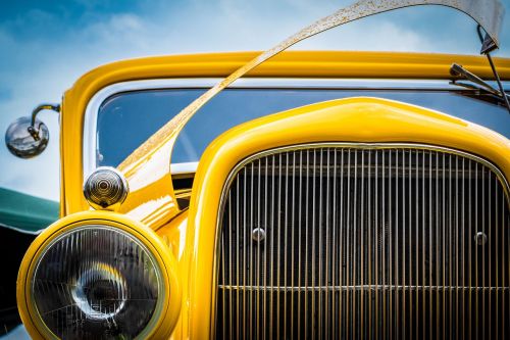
the chrome mirror housing @ (29, 134) aperture needed	9 centimetres.
estimated width of the headlight lens	21 centimetres.
straight-line distance the wiper arm @ (472, 79) to the headlight lens @ (97, 285)	93 centimetres.
the chrome spotlight housing @ (105, 189) grasp width	7 centimetres.
dist the chrome spotlight housing @ (105, 189) to the chrome mirror housing @ (29, 134)	57 centimetres.
the wiper arm @ (472, 79) camera depth	190 centimetres.
